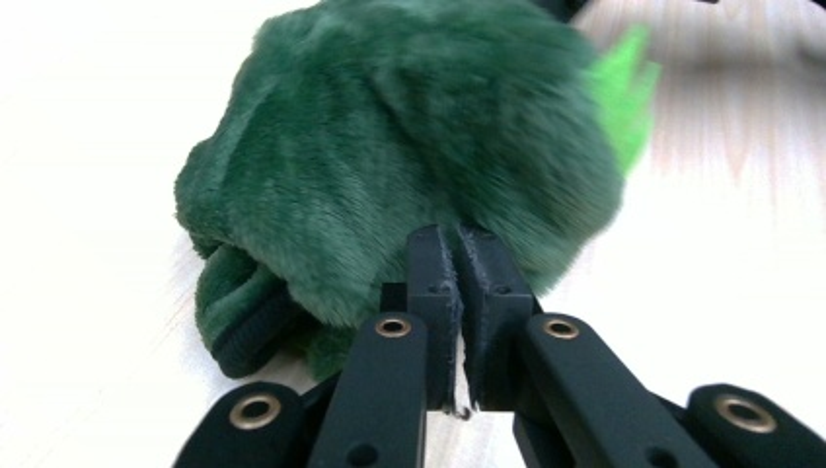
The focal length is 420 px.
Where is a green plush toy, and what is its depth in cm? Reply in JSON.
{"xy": [425, 112], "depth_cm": 10.9}
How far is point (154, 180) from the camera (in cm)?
18.0
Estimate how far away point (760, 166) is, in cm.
20.1
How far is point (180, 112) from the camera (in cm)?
20.3
